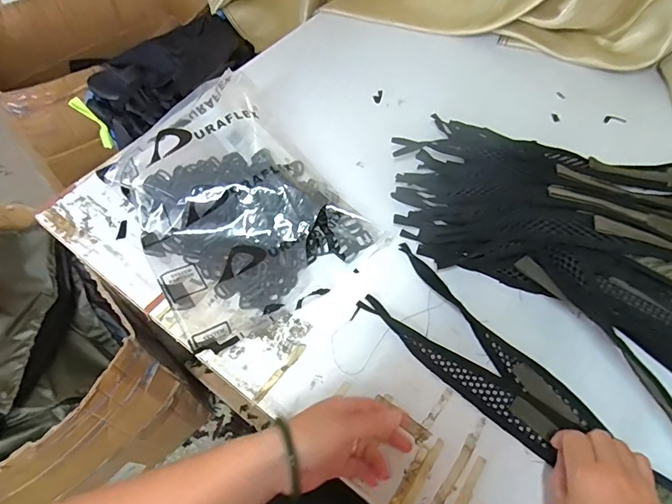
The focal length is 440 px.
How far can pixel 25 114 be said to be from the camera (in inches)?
43.59

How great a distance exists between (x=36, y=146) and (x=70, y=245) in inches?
29.35

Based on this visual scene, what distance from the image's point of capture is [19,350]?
795 millimetres

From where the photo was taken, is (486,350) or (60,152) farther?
(60,152)

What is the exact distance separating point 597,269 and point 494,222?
12.6 cm

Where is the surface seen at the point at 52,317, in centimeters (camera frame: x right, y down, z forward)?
(-56.1, 12.9, 87.3)

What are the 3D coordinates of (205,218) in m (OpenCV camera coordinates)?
(-0.167, -0.043, 0.564)

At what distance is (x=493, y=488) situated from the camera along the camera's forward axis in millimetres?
441

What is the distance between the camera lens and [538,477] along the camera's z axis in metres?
0.44

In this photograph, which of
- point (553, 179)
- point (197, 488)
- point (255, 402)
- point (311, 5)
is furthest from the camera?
point (311, 5)

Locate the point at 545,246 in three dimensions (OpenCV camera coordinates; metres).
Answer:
(0.250, -0.007, 0.526)

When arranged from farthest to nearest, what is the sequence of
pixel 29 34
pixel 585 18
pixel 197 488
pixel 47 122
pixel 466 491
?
pixel 29 34, pixel 47 122, pixel 585 18, pixel 466 491, pixel 197 488

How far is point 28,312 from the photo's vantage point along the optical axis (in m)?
0.85

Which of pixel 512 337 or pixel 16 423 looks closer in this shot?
pixel 512 337

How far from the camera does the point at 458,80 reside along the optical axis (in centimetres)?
78.6

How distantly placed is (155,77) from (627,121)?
0.92 meters

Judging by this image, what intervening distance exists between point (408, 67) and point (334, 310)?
1.651ft

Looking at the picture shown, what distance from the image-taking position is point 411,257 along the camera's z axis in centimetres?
59.3

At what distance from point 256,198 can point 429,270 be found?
0.24 m

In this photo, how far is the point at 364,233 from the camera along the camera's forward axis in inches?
24.21

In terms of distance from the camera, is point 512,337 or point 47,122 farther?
point 47,122

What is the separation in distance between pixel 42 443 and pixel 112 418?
0.13 metres

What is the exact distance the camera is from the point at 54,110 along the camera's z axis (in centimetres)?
113.3
